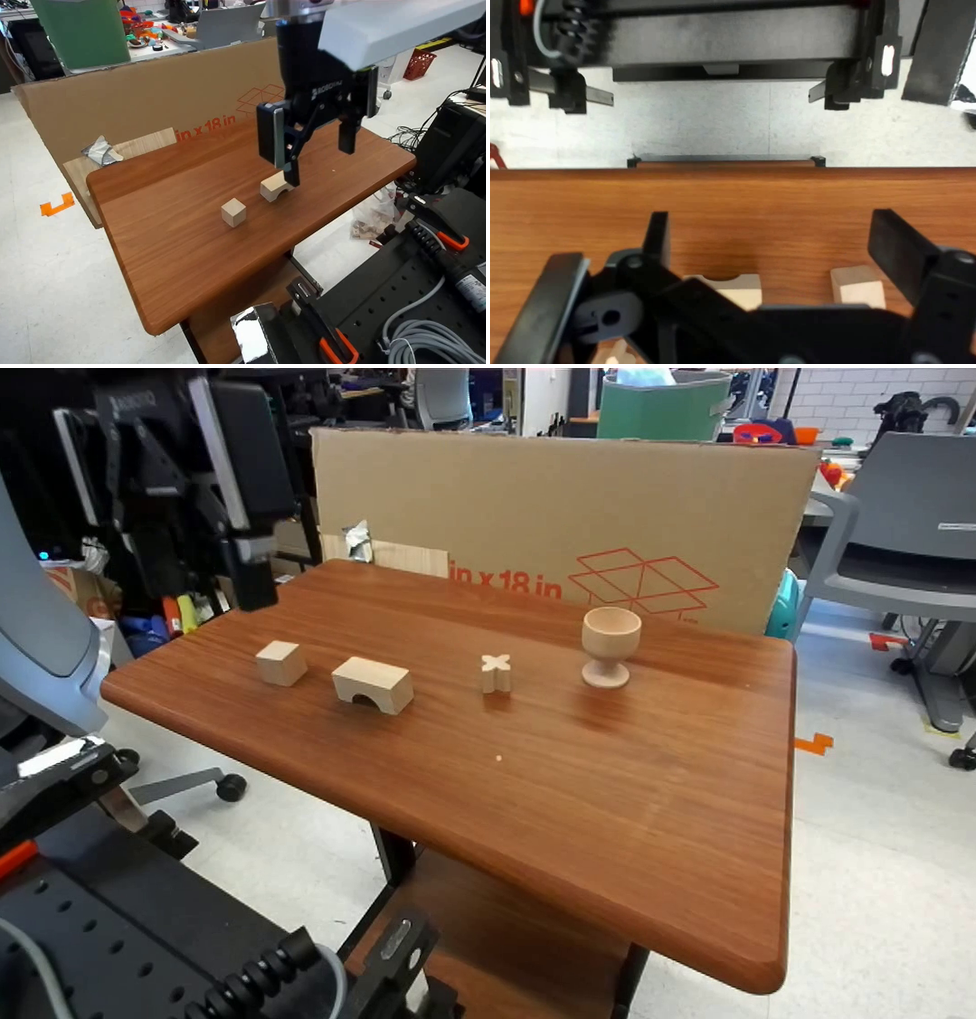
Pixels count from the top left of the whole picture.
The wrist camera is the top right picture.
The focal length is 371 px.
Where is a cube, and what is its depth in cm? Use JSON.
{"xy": [859, 290], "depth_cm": 26.7}
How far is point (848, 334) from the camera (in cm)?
8.7
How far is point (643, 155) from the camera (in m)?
1.122
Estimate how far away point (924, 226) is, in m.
0.283
